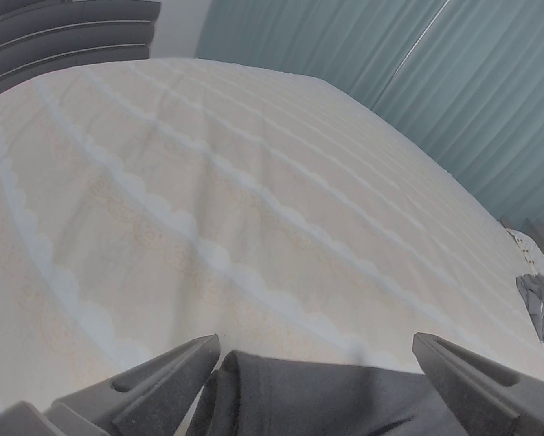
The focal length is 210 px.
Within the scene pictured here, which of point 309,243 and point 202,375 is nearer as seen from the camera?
point 202,375

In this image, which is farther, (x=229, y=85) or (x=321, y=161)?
(x=229, y=85)

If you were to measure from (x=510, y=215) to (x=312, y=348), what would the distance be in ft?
6.665

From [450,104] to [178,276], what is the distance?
5.342ft

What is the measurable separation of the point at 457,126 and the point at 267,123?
1446 mm

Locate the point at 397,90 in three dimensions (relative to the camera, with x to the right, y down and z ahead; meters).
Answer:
(0.769, -0.857, 1.112)

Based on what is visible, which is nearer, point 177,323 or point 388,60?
point 177,323

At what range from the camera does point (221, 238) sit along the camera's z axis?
5.78 inches

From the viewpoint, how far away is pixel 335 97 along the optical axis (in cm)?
76.9

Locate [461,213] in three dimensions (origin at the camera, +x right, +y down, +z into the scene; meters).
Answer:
(0.534, -0.023, 0.453)

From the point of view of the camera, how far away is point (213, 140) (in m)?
0.226

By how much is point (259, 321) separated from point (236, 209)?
0.087 meters

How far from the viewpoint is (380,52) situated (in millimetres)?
1065

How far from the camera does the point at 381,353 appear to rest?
12.0 cm

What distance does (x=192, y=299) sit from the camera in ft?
0.370

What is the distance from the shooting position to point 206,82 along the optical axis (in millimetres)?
354

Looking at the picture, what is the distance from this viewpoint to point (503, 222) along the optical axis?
3.306 feet

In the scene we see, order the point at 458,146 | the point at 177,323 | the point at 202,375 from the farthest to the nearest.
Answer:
the point at 458,146, the point at 177,323, the point at 202,375

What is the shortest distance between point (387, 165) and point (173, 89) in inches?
16.53

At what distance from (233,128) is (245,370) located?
25.2 centimetres

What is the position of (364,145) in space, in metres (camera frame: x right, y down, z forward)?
(0.197, -0.165, 0.429)

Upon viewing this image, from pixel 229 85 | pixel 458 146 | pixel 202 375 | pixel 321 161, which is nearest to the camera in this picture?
pixel 202 375

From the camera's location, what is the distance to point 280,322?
119 millimetres
